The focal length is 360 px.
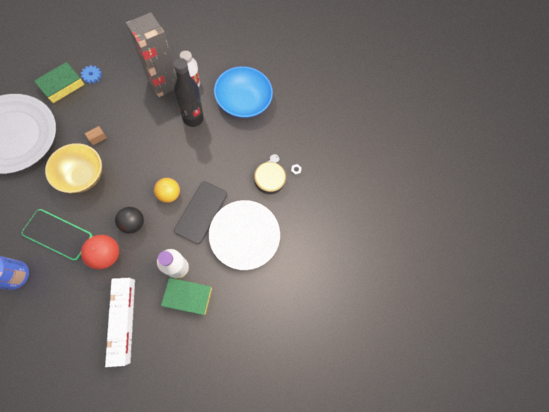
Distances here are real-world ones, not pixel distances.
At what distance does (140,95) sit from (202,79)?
0.19 m

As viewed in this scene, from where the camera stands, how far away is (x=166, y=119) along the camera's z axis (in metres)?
1.01

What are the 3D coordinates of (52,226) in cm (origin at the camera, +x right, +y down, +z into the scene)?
(-55.2, 5.0, 88.3)

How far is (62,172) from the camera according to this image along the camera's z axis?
0.92m

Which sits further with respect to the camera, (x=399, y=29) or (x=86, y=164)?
(x=399, y=29)

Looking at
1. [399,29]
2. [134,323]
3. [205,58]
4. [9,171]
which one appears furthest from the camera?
[399,29]

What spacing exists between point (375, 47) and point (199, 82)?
57.9 cm

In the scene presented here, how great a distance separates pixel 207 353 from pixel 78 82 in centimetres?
81.0

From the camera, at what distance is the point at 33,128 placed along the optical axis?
957 mm

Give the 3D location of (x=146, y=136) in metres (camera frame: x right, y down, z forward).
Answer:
(-0.355, -0.193, 0.986)

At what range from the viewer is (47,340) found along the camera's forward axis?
817mm

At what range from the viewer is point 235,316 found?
2.861ft

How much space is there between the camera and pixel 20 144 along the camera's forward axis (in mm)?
940

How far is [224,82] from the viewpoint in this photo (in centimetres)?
103.5

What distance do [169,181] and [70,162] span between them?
0.28 m

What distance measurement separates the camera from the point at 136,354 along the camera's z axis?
82.6 centimetres

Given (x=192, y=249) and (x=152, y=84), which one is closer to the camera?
(x=192, y=249)
